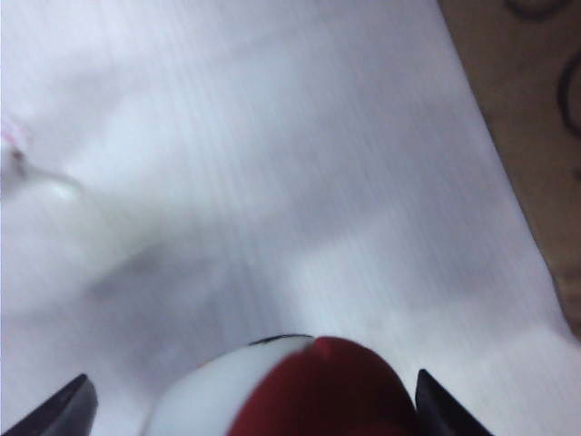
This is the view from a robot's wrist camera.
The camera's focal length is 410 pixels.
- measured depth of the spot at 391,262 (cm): 15.8
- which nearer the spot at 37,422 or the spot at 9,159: spot at 37,422
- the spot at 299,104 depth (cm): 15.9
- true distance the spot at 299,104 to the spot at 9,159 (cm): 10.1
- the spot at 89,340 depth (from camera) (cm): 13.4
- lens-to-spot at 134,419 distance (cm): 13.4
